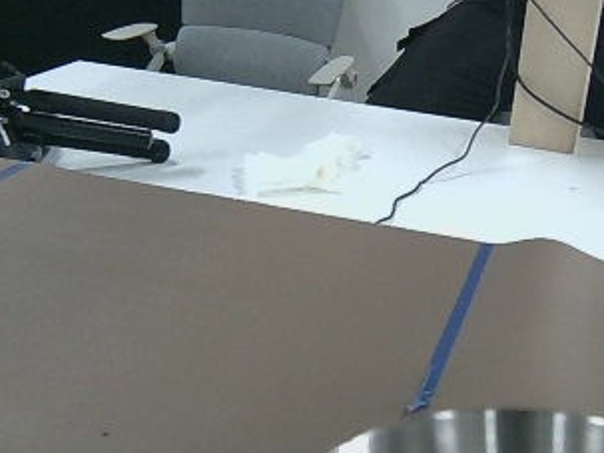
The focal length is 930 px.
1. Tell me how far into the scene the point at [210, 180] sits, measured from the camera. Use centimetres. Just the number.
110.1
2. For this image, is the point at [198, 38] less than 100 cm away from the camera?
nope
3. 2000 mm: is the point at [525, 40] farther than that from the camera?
nope
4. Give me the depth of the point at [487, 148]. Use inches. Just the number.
49.7
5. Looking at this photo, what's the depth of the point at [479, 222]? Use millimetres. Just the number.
1019
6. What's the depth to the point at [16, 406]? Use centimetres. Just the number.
49.9
